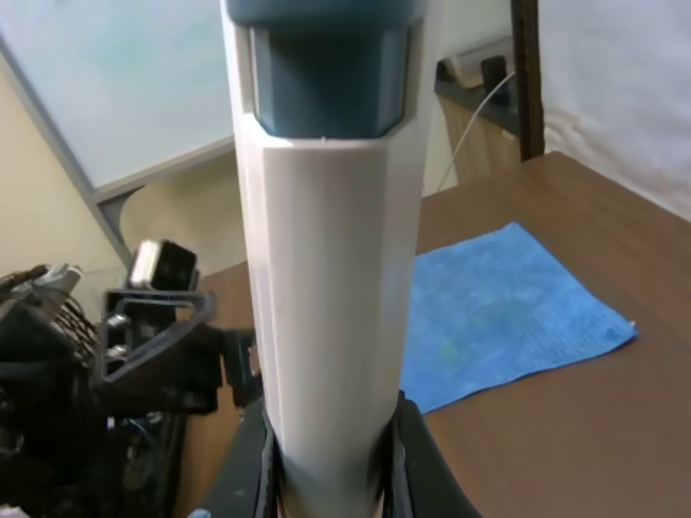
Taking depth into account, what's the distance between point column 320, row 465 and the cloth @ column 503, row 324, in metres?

approx 0.561 m

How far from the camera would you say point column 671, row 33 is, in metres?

The depth is 0.591 m.

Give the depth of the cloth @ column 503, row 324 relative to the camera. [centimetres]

59.9 cm, roughly.

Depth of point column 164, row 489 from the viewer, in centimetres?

It's about 50.7 cm away.

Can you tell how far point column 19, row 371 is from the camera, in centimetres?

Depth: 32.0 cm.

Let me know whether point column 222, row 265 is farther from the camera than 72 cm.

yep

